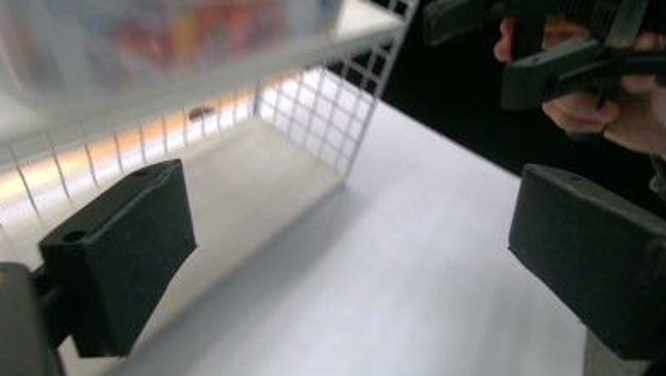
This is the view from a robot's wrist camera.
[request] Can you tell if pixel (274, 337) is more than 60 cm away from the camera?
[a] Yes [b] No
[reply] [b]
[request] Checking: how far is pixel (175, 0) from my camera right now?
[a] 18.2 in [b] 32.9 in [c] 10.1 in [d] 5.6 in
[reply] [d]
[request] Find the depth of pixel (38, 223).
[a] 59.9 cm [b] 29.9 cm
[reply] [b]
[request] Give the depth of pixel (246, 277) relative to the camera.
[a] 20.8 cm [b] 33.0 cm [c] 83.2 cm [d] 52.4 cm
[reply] [b]
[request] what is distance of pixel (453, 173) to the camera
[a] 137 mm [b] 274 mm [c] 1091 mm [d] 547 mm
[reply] [d]
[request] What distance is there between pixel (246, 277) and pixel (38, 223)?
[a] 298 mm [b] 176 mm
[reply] [b]
